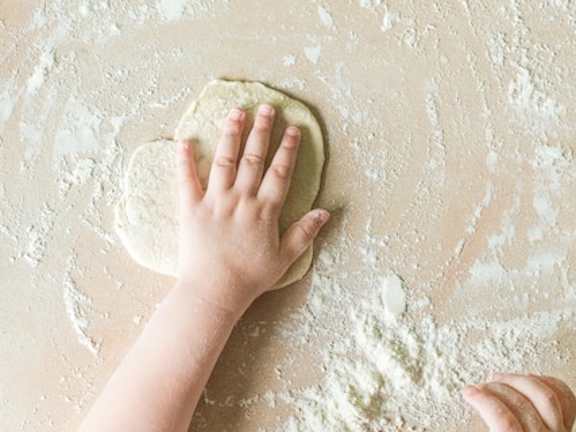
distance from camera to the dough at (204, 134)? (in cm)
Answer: about 60.7 cm
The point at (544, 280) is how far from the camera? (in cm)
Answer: about 61.6 cm
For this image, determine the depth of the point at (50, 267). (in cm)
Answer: about 61.3 cm
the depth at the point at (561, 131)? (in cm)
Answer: about 61.9 cm
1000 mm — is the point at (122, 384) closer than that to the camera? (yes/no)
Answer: yes
